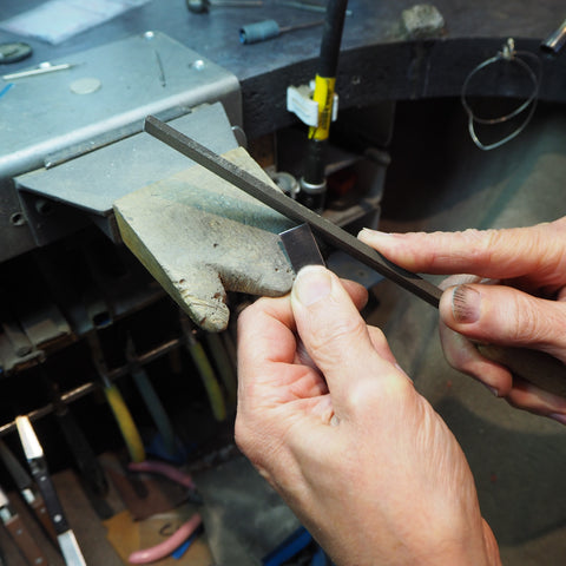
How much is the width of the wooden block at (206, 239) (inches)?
3 inches

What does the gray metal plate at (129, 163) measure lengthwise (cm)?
12 centimeters

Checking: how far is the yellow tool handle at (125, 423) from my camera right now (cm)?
64 centimeters

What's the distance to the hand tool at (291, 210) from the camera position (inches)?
16 inches

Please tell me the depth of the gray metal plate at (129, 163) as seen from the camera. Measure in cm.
43 centimeters

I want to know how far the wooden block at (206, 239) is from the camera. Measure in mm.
403 millimeters

